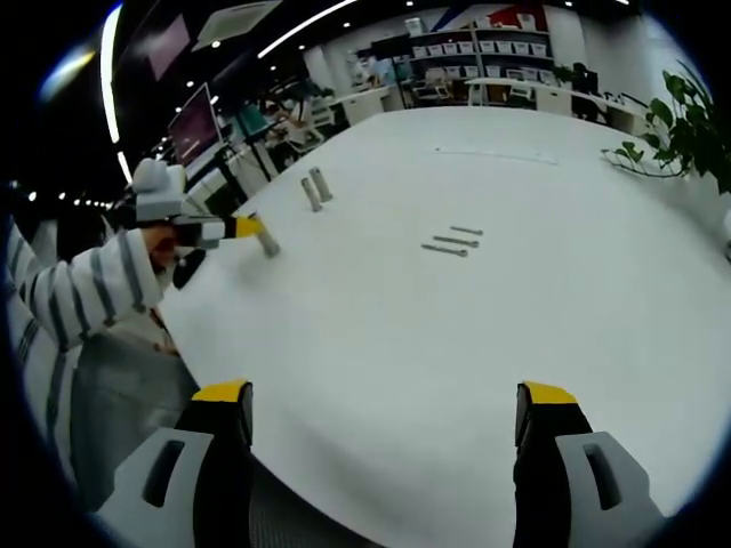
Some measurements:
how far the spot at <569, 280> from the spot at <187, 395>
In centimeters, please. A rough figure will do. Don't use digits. Forty-six centimetres
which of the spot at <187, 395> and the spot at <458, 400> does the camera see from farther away The spot at <187, 395>
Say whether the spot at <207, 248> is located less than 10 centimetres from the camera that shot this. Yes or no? No
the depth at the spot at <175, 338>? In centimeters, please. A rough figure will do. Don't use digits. Twenty-nine centimetres
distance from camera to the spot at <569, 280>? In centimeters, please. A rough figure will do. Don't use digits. Eighteen centimetres
